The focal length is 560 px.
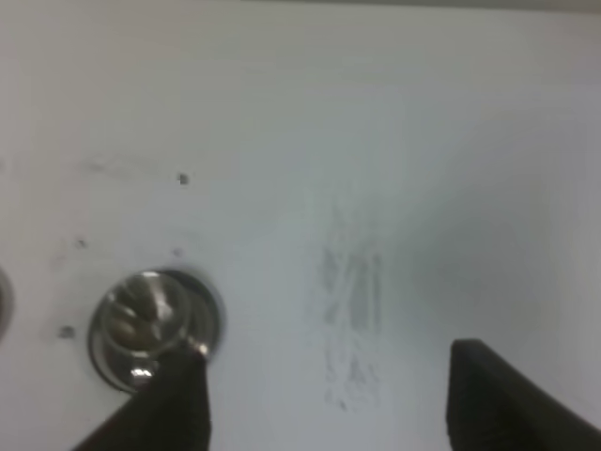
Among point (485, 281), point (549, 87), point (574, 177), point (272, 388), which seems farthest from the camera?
point (549, 87)

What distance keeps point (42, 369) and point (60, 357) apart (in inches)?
0.56

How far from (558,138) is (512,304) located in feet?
0.55

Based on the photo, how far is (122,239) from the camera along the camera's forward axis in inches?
18.14

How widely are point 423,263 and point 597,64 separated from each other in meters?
0.28

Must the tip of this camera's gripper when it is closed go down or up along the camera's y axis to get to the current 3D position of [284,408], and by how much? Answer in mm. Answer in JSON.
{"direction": "down", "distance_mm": 97}

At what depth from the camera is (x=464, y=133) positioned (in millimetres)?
510

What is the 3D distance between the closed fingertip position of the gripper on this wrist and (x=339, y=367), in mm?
308

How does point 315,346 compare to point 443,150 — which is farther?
point 443,150

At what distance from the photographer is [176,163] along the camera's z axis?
493mm

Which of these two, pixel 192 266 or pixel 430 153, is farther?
pixel 430 153

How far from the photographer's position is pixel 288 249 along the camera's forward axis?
45.9 cm

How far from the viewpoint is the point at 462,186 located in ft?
1.60

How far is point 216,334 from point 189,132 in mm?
189

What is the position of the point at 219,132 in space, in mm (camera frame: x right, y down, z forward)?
(-72, -87, 508)

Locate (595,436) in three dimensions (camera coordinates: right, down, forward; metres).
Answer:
(0.042, 0.029, 0.080)

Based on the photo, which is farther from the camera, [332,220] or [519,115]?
[519,115]

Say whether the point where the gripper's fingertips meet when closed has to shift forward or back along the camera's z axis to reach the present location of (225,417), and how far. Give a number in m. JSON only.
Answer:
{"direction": "forward", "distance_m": 0.282}

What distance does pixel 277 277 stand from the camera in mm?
448

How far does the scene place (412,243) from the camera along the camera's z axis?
18.23 inches

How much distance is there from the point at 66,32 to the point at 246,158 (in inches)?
8.98

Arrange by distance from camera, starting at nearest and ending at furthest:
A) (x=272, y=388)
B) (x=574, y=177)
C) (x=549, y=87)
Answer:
(x=272, y=388), (x=574, y=177), (x=549, y=87)

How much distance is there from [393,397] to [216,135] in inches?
10.53

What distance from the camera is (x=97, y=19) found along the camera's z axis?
1.843ft

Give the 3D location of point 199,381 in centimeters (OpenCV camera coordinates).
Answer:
(-2.0, 3.1, 11.7)

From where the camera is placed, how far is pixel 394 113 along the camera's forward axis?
520mm

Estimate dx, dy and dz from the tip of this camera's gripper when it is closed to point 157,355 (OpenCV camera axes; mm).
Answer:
(-99, 53, 259)
